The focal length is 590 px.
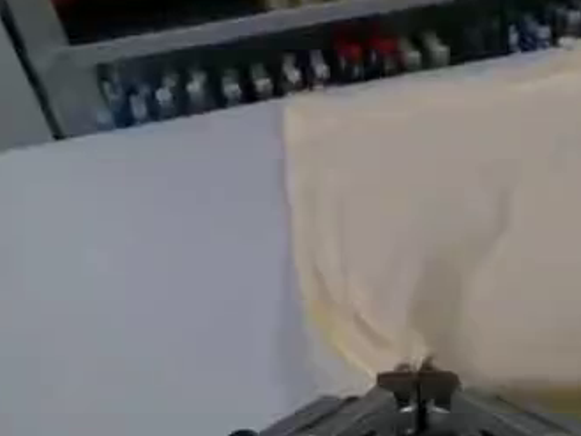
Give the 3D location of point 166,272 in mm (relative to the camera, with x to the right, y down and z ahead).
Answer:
(-79, 36, 400)

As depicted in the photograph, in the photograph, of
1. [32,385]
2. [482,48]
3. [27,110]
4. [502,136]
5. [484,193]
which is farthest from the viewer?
[27,110]

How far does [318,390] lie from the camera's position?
284 millimetres

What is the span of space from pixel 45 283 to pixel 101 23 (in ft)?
3.426

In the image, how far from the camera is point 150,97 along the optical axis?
1467 millimetres

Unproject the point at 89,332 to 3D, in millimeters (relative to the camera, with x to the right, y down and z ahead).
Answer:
(-116, 68, 362)

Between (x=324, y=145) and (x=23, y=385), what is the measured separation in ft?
0.977

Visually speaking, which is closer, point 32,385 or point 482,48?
point 32,385

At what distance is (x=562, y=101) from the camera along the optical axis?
0.508 meters

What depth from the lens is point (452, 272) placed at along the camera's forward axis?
1.107 ft

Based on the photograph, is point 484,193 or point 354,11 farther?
point 354,11

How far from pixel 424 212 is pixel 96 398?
0.758ft

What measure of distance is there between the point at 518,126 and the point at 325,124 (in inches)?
7.03

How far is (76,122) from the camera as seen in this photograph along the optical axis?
54.12 inches

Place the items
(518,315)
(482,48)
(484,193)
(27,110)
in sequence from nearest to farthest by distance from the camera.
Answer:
(518,315), (484,193), (482,48), (27,110)

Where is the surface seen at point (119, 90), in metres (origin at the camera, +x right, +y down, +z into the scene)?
(-0.412, -0.311, 1.523)

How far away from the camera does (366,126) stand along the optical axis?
0.539m

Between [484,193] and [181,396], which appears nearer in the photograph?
[181,396]

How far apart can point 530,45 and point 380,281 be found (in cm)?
125.6

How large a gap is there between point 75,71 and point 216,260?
3.735ft

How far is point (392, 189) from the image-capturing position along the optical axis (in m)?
0.433

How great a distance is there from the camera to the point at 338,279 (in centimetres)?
35.5

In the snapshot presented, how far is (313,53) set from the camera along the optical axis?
1475 mm
